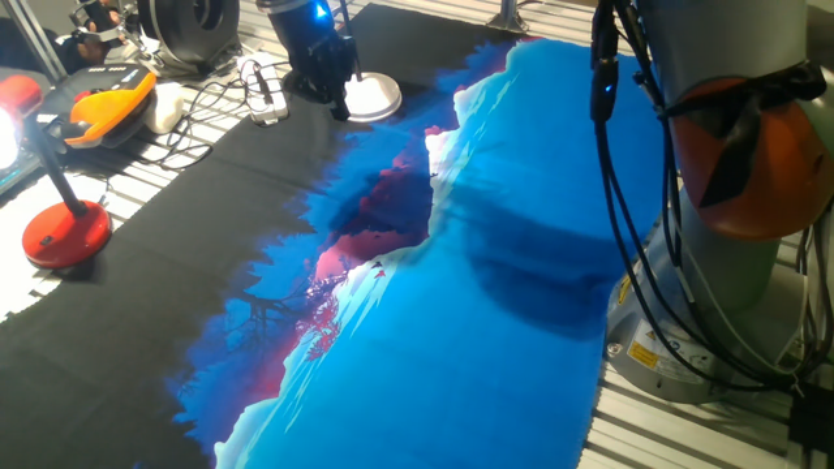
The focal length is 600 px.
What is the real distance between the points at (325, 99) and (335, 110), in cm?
3.1
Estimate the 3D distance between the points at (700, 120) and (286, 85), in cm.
48.8
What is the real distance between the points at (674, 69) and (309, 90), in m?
0.443
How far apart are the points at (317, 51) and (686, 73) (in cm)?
45.2
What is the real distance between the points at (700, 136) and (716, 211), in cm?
6.7
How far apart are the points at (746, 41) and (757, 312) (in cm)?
32.6
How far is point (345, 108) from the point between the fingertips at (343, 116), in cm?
1.4
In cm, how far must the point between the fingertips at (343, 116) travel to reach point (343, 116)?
1.5
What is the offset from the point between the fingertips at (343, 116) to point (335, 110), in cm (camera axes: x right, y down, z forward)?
-0.8, -0.4, -2.4
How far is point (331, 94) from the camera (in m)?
0.798
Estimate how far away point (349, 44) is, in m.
0.805
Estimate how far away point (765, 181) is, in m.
0.478
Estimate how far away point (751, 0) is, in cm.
44.7
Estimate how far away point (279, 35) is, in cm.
73.7
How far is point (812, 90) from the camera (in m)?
0.460
